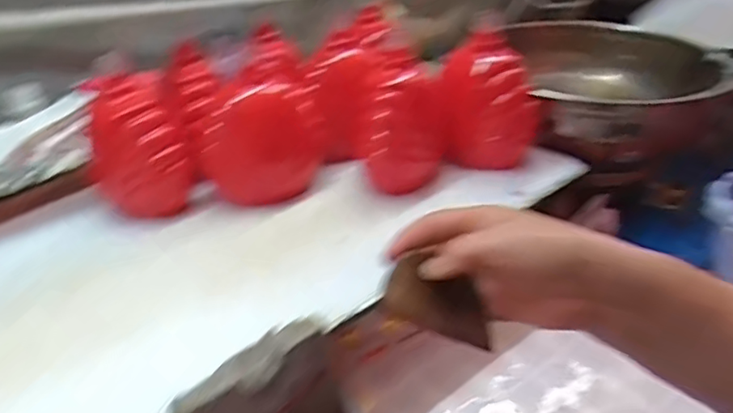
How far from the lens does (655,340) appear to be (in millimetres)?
356

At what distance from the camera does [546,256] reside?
1.150 feet

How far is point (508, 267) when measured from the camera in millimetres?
361

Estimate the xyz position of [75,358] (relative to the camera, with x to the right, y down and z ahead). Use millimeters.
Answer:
(-252, 131, 515)

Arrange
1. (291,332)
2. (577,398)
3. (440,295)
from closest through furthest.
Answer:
1. (440,295)
2. (291,332)
3. (577,398)

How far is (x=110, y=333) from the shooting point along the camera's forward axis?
532 millimetres

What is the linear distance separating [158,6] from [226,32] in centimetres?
14.3

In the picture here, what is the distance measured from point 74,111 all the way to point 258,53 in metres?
0.264

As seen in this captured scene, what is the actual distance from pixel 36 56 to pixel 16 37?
0.112 feet

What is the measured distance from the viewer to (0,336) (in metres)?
0.515

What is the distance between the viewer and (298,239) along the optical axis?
0.588 metres

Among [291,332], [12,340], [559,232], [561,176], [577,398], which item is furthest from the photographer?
[561,176]

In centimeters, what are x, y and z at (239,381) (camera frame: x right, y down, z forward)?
(-8.9, 12.3, 41.9)

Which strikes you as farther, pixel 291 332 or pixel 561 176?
pixel 561 176

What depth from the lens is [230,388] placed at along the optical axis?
0.415m

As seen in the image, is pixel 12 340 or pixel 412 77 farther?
pixel 412 77

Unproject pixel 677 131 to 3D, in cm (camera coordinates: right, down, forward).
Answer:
(38.5, -9.3, 73.6)

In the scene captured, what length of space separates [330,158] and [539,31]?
0.710 metres

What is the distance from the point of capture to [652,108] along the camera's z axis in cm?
69.6

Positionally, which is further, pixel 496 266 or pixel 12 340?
pixel 12 340

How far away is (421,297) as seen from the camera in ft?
1.253

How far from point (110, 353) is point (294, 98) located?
0.314 metres

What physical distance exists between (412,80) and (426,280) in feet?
0.856
